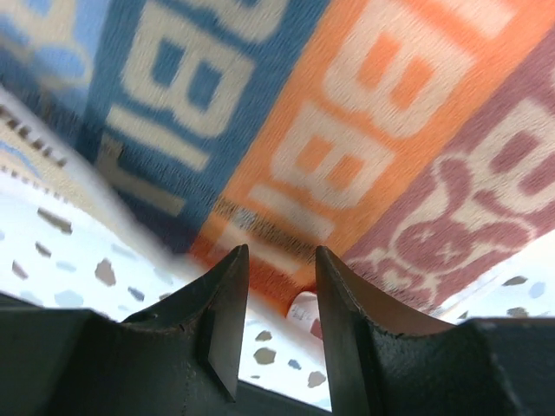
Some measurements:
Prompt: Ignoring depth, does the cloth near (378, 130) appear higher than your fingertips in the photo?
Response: yes

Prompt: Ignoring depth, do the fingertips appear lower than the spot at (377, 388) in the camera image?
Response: no

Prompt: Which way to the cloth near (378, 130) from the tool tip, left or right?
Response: right

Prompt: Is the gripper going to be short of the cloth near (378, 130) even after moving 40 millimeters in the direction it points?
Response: no

